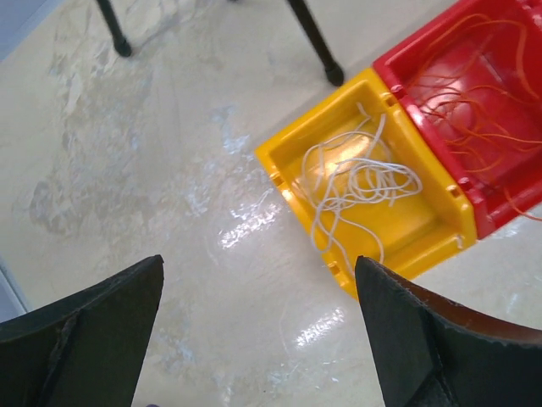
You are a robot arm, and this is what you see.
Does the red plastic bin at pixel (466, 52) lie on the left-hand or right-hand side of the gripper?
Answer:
right
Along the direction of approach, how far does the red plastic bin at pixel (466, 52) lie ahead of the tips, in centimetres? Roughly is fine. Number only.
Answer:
24
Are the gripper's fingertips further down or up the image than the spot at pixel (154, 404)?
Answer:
up
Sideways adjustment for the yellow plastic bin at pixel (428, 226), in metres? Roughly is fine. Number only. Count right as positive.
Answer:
0.16
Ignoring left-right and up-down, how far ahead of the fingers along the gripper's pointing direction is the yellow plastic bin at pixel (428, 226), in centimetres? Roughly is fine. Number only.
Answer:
12
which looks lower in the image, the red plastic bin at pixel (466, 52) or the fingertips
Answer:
the fingertips
